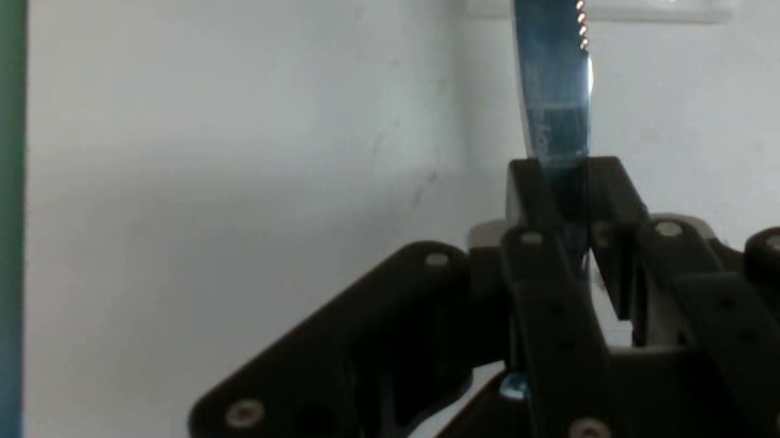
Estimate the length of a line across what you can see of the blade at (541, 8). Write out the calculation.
Physical span ≈ 1.5 cm
Edges: (514, 11), (584, 5)
Span in the image = √((584 - 514)² + (11 - 5)²) = 70 px
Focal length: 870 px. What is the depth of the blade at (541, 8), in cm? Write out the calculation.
Distance from the camera = focal length · physical span / span in the image = 870 · 1.5 / 70 = 18.6 cm
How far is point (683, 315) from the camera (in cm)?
11.6
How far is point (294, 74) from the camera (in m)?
0.27
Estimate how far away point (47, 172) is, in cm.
27.7
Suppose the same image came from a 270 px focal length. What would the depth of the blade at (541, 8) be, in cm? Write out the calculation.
Distance from the camera = focal length · physical span / span in the image = 270 · 1.5 / 70 = 5.8 cm
